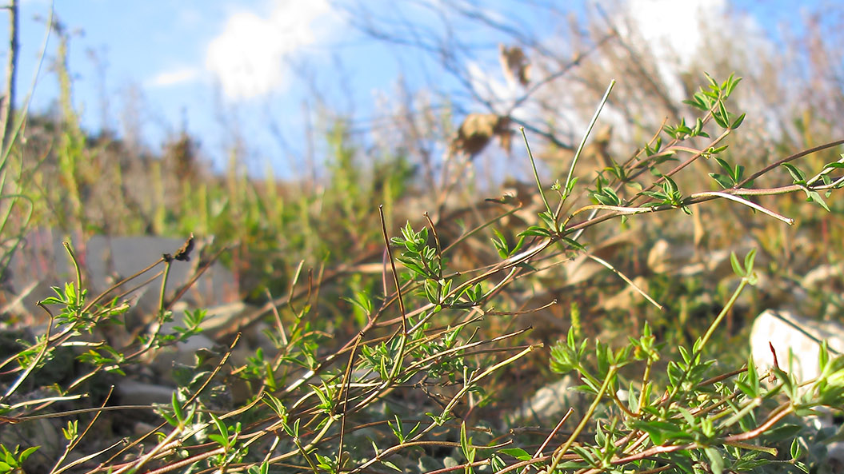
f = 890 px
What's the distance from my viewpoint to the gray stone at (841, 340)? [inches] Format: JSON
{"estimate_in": 28.5}
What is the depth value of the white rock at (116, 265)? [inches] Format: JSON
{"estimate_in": 41.8}
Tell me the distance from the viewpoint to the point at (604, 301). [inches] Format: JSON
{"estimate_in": 33.5}
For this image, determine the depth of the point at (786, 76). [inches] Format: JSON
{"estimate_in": 56.5}
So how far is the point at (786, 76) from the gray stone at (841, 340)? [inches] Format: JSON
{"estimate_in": 32.8}
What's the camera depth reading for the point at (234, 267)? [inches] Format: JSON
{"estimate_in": 40.9}
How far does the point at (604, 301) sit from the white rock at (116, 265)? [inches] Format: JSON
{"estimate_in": 24.1}
